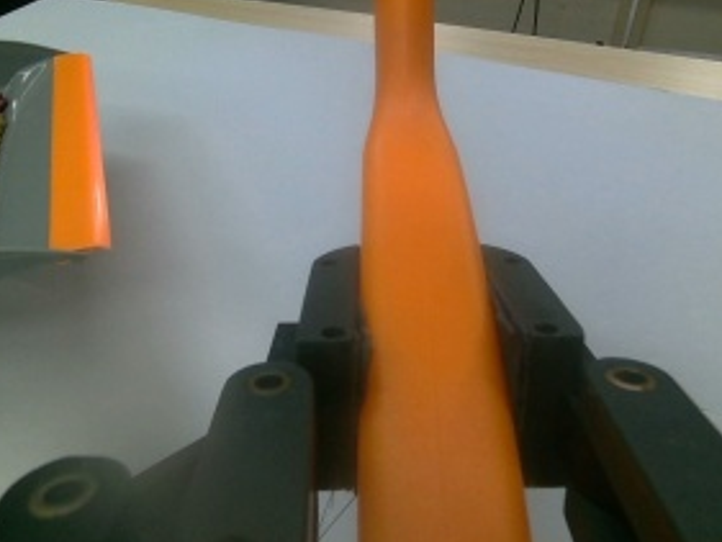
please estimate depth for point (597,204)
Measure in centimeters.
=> ~25.7 centimeters
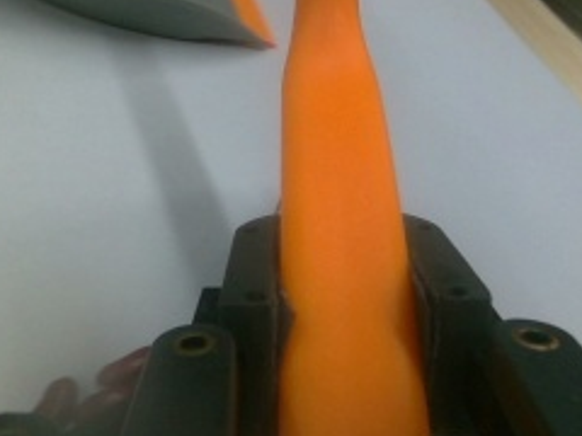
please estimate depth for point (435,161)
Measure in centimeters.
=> ~22.9 centimeters
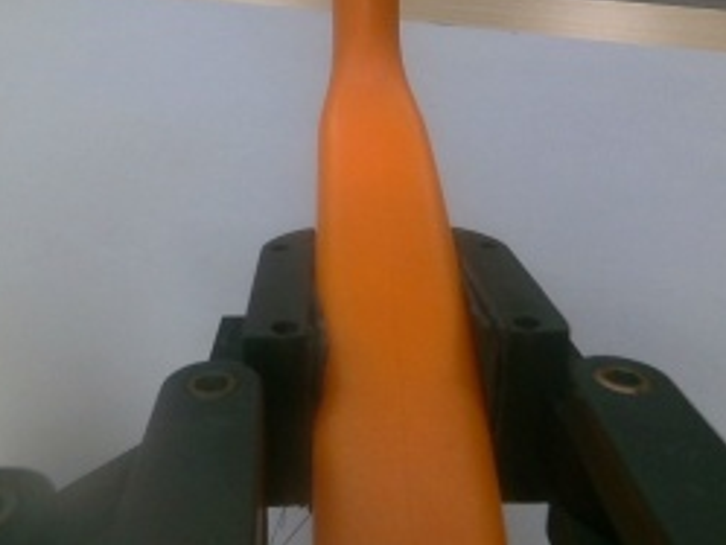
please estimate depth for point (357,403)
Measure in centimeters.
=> ~8.2 centimeters
